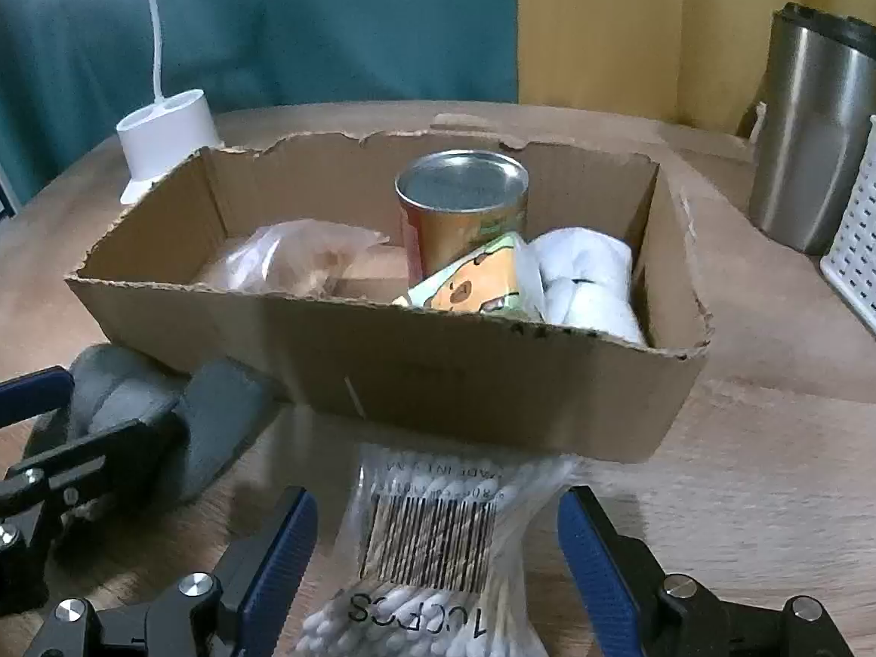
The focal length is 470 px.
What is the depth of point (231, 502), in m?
0.165
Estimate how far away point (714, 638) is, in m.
0.057
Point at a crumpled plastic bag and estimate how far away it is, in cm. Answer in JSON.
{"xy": [285, 257], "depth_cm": 18.9}
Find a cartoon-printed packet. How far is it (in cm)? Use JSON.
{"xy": [470, 287], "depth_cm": 15.6}
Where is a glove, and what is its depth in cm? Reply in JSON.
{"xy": [216, 420], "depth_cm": 15.5}
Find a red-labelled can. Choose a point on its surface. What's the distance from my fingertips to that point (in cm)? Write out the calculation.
Where the fingertips would meet: at (440, 498), depth ≈ 12.9 cm
Red-labelled can: at (462, 210), depth ≈ 16.3 cm
Forward = object depth - fingertip depth = 16.3 - 12.9 = 3.4 cm
Right of the fingertips ≈ 0.8 cm
Down from the fingertips ≈ -9.5 cm
Straight-line distance = √(forward² + right² + down²) = √(3.4² + 0.8² + (-9.5)²) = 10.1 cm
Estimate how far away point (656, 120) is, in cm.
39.4
